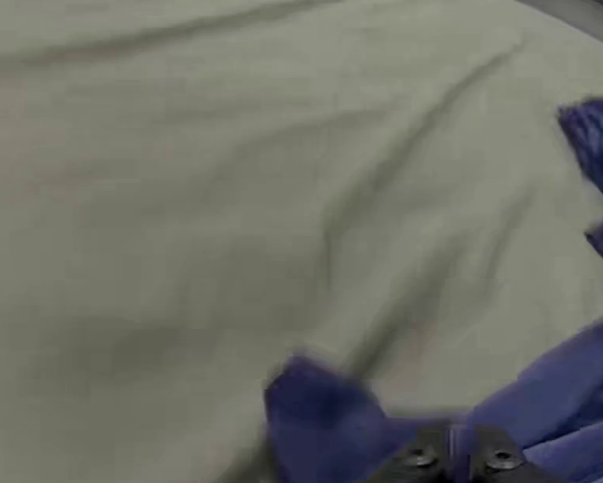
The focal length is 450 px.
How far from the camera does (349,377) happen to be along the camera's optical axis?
0.197 meters

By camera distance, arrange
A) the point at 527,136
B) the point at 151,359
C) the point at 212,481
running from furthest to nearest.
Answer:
1. the point at 527,136
2. the point at 151,359
3. the point at 212,481

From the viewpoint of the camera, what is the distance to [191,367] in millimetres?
189

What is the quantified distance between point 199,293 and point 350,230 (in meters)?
0.094

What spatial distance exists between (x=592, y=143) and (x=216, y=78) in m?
0.357

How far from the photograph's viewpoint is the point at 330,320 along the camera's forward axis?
21.6 cm

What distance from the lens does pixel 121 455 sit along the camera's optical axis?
0.159 metres

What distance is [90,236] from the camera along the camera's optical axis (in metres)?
0.223

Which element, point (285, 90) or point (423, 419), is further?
point (285, 90)

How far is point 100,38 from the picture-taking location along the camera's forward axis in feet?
1.153

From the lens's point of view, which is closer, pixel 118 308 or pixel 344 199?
pixel 118 308

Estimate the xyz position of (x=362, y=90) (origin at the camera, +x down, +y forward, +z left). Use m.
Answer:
(-0.129, 0.369, -0.047)

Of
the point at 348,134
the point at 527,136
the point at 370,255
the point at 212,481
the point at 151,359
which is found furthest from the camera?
the point at 527,136

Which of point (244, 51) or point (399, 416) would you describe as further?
point (244, 51)

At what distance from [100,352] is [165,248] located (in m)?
0.063

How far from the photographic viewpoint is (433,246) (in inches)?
10.28

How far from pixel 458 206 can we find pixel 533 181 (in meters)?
0.097

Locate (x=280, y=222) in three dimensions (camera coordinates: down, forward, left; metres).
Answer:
(-0.010, 0.252, 0.012)

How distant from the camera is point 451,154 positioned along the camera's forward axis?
1.085 ft

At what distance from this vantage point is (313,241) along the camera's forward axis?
247 millimetres

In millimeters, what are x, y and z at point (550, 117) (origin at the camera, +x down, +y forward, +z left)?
(-143, 429, -270)

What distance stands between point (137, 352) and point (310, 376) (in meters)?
0.076

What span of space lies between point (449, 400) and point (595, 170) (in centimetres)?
30.0
